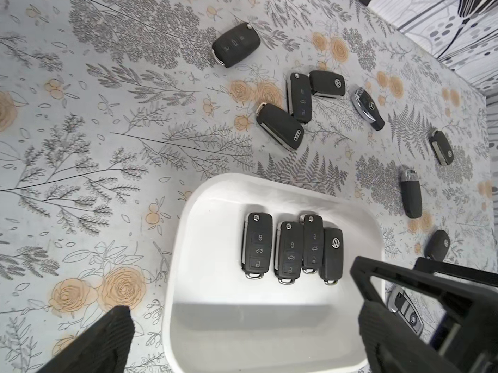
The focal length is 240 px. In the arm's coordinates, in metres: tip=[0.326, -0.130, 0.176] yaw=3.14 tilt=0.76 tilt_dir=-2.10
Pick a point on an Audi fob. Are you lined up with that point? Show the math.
Audi fob: pixel (281, 126)
Going straight down, the gripper lands at: (170, 259)
Offset right in the image ≈ 0.126 m
Offset up in the image ≈ 0.147 m
Image right, in the arm's axes = (cos(yaw), sin(yaw)) = (cos(3.14), sin(3.14)) = (-1.000, 0.002)
Image up, in the arm's axes = (-sin(yaw), cos(yaw)) = (-0.002, -1.000)
Move = offset right × image right + offset up × image up = 0.126 × (-1.000, 0.002) + 0.147 × (-0.002, -1.000) = (-0.126, -0.147) m
Target = tip + move = (0.326, -0.130) + (-0.126, -0.147) = (0.200, -0.277) m
Length of the move = √((-0.126)² + (-0.147)²) = 0.194 m
Lined up (within 0.02 m)? 0.194 ≥ 0.02, so no
